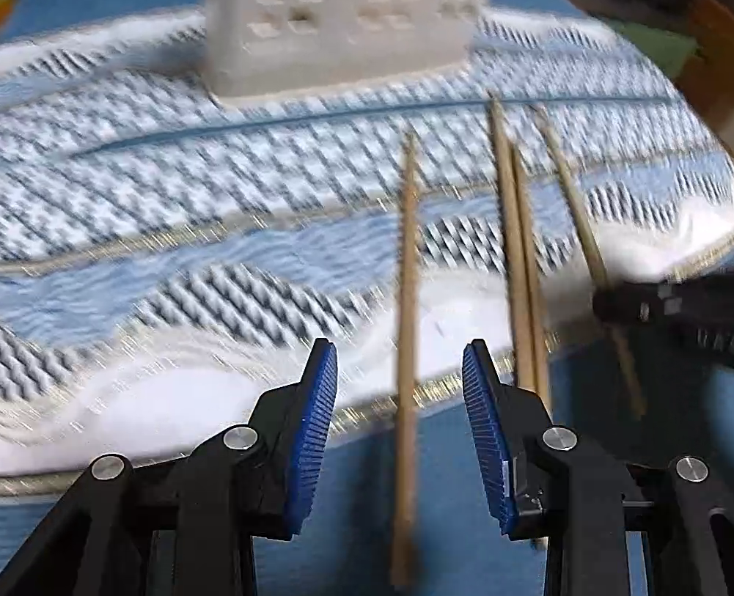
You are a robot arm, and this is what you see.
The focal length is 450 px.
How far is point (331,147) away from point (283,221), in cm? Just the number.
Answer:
5.9
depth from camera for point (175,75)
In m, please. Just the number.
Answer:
0.246
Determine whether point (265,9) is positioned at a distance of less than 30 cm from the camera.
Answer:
Yes.
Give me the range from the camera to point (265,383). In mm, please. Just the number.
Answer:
171
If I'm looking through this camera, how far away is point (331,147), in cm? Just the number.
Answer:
24.0
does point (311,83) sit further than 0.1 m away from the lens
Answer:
Yes.
